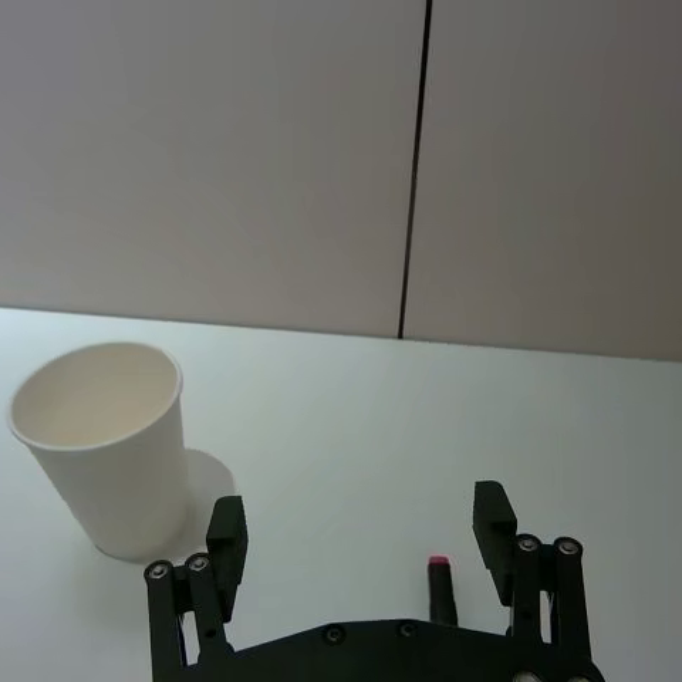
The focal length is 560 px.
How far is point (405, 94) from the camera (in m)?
0.391
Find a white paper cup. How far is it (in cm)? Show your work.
Position in the image: (98, 415)
Endpoints: (63, 355), (184, 520)
Apparent size = √((184 - 63)² + (520 - 355)²) = 205 px
Physical size ≈ 12.8 cm
Depth = focal length · physical size / apparent size = 560 · 12.8 / 205 = 35.0 cm
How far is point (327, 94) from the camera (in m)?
0.398
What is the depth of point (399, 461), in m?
0.424
